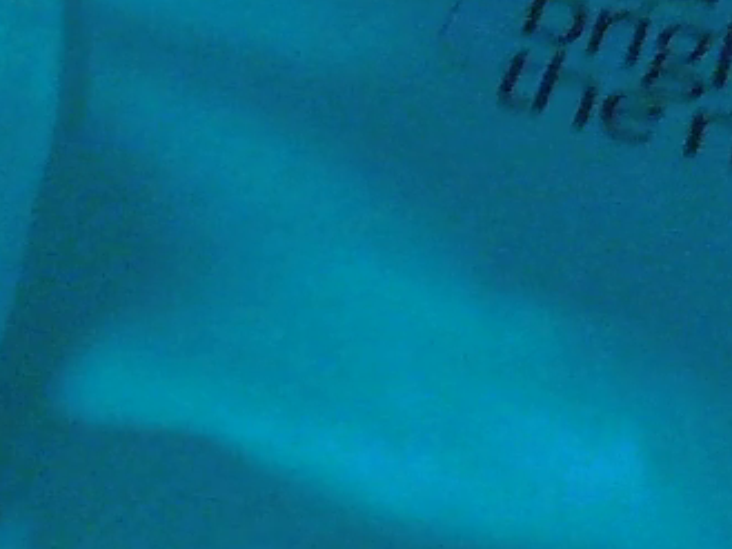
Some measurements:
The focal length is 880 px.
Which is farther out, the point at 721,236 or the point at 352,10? point at 352,10
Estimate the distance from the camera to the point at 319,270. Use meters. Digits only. 0.127
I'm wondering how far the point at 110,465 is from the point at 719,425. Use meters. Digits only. 0.080
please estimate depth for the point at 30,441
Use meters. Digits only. 0.118
